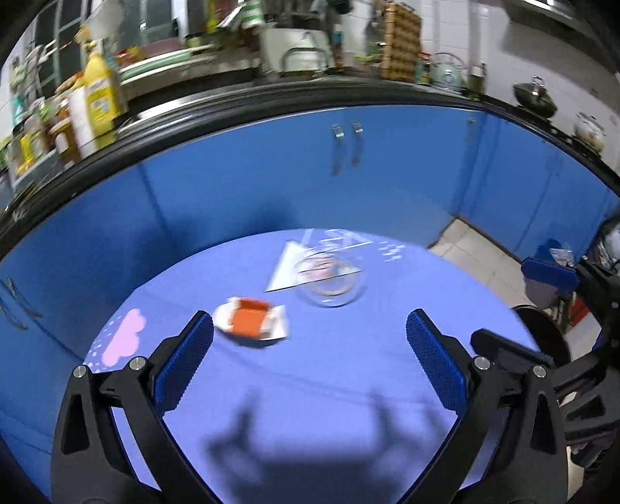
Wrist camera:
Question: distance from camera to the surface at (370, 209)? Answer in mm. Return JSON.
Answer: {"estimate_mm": 647}

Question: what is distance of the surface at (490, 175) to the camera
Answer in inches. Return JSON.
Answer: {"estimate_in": 40.1}

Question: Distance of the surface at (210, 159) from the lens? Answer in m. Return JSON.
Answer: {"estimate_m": 0.315}

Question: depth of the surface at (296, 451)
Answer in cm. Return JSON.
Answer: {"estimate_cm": 14.3}

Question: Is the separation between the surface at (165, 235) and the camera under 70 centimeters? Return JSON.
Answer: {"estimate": true}

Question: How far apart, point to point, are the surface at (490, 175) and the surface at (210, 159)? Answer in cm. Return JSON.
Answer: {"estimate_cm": 139.9}

